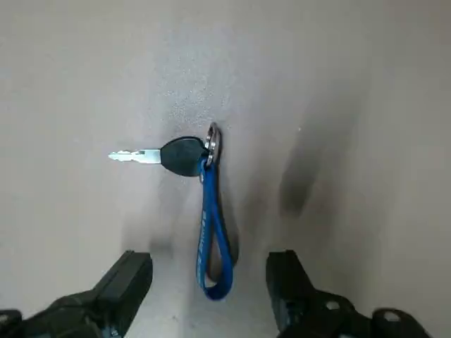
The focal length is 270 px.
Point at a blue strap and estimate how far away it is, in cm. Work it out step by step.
Position in the image: (218, 291)
Opposite edges: (214, 163), (214, 299)
Apparent size = 299 - 163 = 136 px
True size ≈ 9.6 cm
Distance = focal length · true size / apparent size = 270 · 9.6 / 136 = 19.1 cm
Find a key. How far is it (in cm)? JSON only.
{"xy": [180, 155], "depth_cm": 18.4}
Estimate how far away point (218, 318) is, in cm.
20.1
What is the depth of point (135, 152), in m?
0.187
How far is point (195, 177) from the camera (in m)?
0.190
